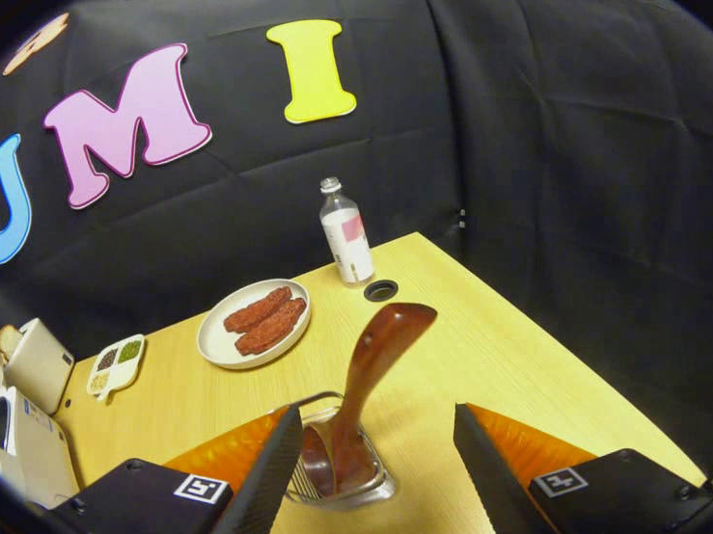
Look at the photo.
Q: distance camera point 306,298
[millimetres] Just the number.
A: 490
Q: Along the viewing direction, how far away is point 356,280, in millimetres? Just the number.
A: 505
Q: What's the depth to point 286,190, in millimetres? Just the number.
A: 640
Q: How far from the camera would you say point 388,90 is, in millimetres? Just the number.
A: 628
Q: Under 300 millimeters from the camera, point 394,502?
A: Yep
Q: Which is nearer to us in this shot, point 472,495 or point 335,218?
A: point 472,495
